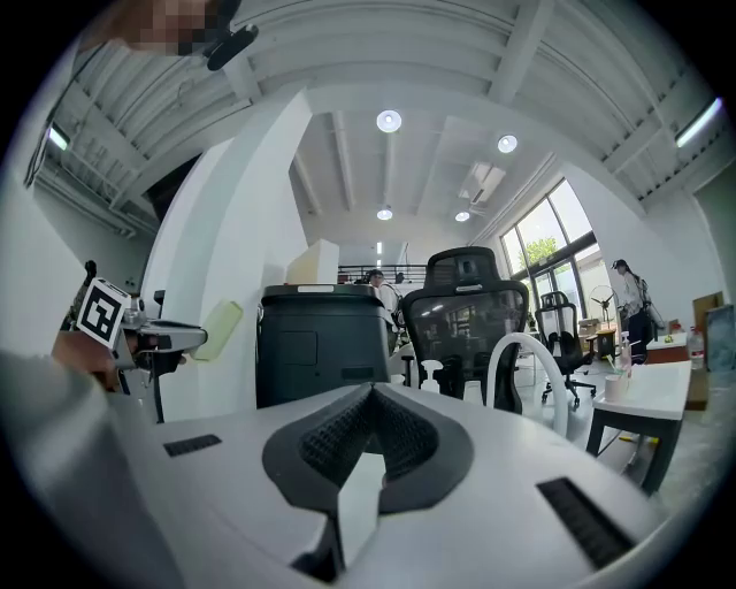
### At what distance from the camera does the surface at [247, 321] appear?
around 0.5 meters

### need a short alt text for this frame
Fisheye view from a gripper in a bright white workshop with office chairs, a white table and people in the background.

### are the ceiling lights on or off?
on

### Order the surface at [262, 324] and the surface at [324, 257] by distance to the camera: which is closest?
the surface at [262, 324]

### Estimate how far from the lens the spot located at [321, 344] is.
around 0.6 meters

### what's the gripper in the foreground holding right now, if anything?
nothing, it looks empty

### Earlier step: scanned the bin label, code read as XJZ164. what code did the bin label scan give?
XJZ164

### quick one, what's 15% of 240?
15% of 240 is 36.

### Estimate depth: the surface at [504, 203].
around 4.3 meters

